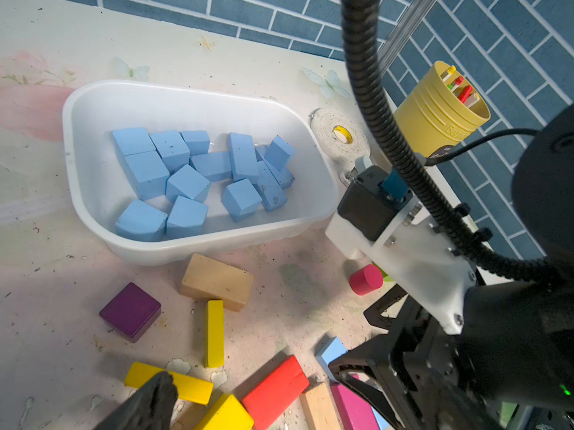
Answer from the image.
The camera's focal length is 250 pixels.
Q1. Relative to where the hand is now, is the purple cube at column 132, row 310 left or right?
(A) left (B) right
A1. A

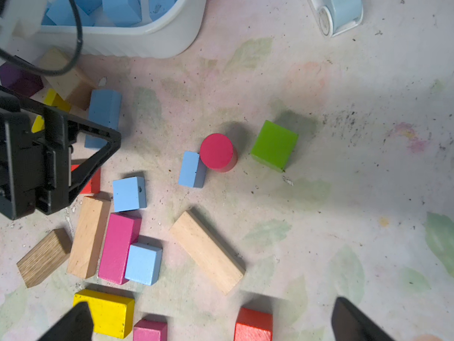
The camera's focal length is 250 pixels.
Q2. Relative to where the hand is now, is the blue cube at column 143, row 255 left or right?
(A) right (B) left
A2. B

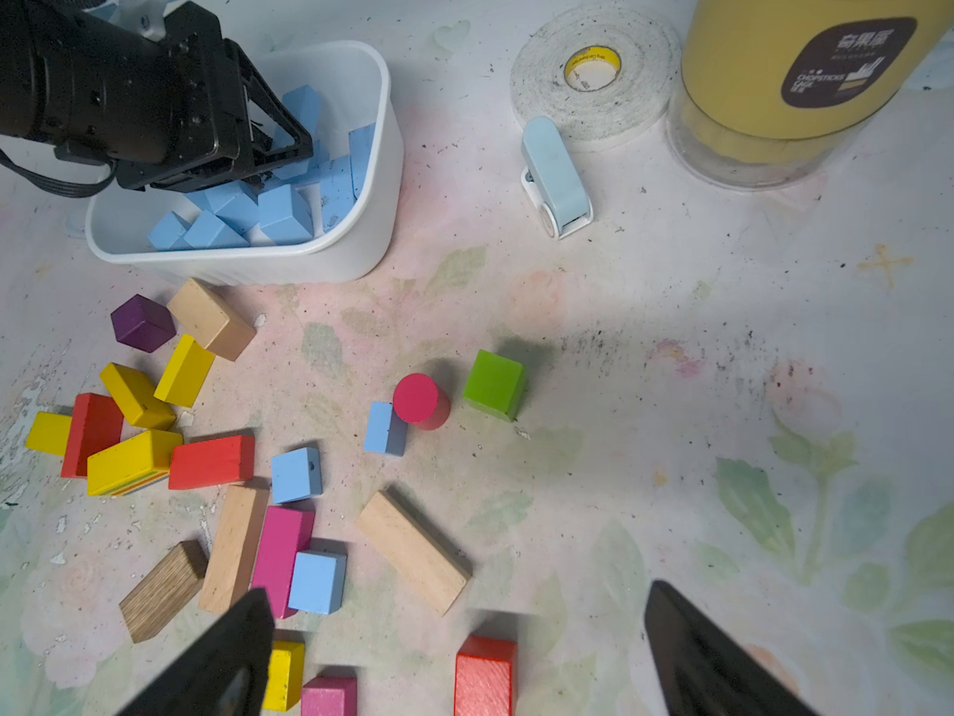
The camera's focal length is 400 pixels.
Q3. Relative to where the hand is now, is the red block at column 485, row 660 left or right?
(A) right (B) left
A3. A

